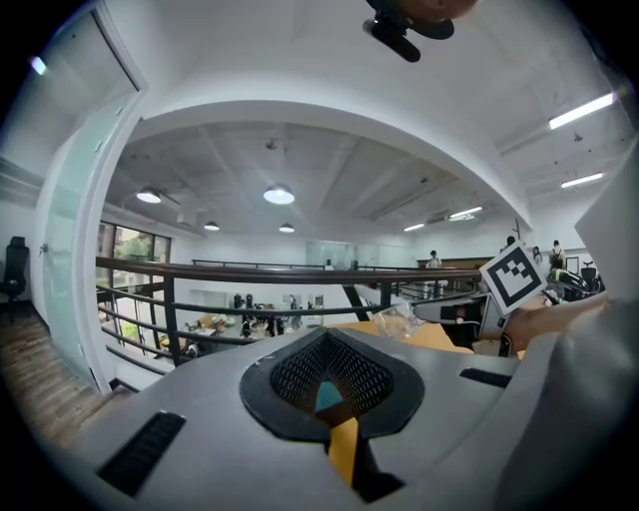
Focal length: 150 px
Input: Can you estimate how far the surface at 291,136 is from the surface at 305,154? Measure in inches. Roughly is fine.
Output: Approximately 23 inches.
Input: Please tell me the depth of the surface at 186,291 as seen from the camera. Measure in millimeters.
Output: Approximately 5057 millimeters.
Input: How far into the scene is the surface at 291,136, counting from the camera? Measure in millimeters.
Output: Approximately 2446 millimeters.
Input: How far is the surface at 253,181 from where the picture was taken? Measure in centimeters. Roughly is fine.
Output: Approximately 386 centimeters.
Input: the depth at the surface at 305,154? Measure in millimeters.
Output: Approximately 2975 millimeters.
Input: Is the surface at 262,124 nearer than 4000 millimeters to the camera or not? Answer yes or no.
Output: Yes.
